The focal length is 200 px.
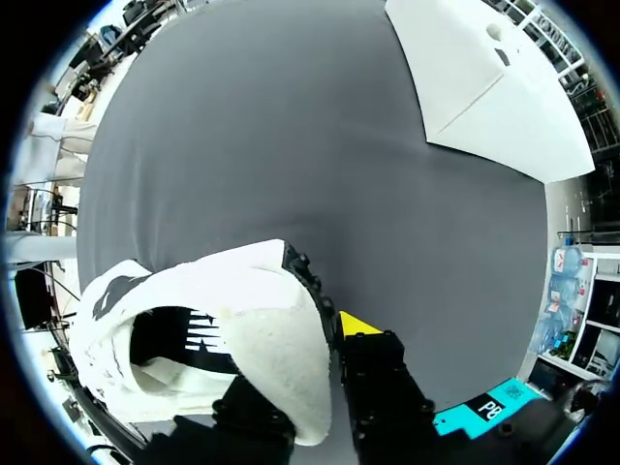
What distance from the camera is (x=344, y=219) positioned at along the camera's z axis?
193 millimetres

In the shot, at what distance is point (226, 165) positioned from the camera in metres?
0.190

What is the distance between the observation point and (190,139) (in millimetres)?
188

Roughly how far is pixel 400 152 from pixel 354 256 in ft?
0.398

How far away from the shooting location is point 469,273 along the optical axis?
197mm

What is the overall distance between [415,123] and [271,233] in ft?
0.670

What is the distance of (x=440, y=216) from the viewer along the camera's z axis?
19.6 centimetres

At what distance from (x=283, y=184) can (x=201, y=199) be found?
9.3 cm

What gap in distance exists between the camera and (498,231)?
0.198 metres

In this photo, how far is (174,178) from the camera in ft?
0.617

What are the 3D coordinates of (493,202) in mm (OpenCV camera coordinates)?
(223, -47, 198)

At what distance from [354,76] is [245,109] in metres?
0.139

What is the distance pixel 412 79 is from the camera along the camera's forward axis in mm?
195

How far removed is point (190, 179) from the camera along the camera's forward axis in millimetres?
189

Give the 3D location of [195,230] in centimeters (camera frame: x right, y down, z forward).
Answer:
(-14.0, -0.9, 18.9)

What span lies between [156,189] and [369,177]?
0.258 m

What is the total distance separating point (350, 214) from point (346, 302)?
86mm

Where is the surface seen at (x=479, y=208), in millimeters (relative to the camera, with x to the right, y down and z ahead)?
(191, -37, 197)
